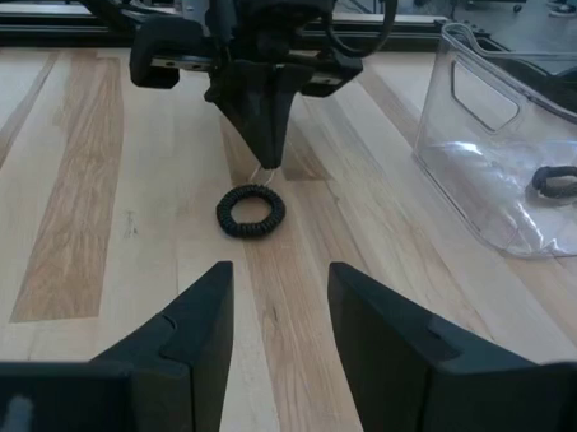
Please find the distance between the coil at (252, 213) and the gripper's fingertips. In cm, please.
About 18.8 cm from the coil at (252, 213).
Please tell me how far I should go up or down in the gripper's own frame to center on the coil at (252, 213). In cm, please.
Shift 5.3 cm down.
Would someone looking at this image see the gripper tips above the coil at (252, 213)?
No.
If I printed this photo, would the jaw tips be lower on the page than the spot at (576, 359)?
No.
